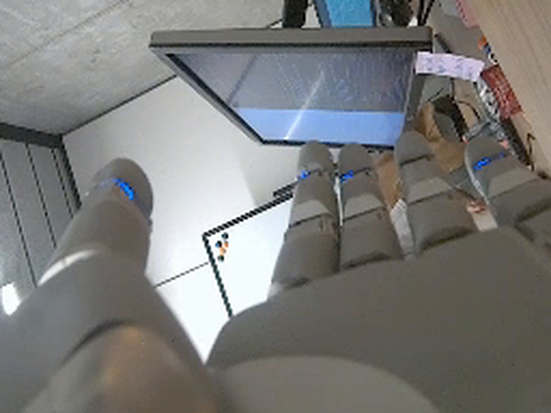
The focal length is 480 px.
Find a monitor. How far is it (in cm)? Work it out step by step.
Position in the image: (306, 84)
Edge pixels: (192, 87), (418, 87)
Span in the image = 418 − 192 = 226 px
Actual span ≈ 35.8 cm
Distance = focal length × actual span / span in the image = 480 × 35.8 / 226 = 76.0 cm
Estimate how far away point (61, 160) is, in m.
2.514
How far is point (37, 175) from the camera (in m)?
2.283
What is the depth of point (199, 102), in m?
2.464
